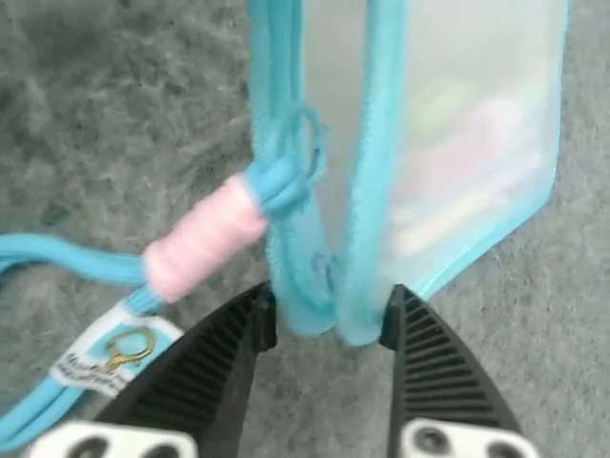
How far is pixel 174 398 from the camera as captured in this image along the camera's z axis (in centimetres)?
8.6

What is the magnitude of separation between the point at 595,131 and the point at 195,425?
0.326m

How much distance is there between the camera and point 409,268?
19.3 centimetres

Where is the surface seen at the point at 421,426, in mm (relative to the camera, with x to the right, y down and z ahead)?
(19, 35, 76)

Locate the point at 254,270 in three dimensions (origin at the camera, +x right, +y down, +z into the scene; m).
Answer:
(-0.023, 0.016, 0.166)

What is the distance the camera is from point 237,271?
16.3 centimetres

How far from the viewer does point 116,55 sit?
0.141 meters

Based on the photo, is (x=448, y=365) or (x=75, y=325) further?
(x=75, y=325)

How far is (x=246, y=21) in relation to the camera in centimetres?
16.4

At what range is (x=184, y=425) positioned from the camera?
0.080 metres

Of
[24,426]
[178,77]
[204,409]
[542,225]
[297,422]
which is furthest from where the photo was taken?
[542,225]

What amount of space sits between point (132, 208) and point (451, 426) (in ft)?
0.379

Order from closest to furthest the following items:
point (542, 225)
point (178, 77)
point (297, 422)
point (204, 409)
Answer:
point (204, 409) → point (178, 77) → point (297, 422) → point (542, 225)

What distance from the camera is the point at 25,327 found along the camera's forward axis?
129 millimetres

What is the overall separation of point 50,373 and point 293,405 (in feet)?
0.292

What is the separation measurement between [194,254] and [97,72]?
0.068 meters

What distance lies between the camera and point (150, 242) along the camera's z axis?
0.146 m

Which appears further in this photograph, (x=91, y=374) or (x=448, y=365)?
(x=91, y=374)

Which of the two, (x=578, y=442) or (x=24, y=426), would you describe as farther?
(x=578, y=442)

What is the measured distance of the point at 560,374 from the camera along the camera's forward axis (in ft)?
0.892

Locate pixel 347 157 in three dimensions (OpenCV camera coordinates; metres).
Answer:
(0.013, -0.029, 0.172)

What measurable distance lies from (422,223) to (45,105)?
151 mm

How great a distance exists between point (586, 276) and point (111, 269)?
0.291m
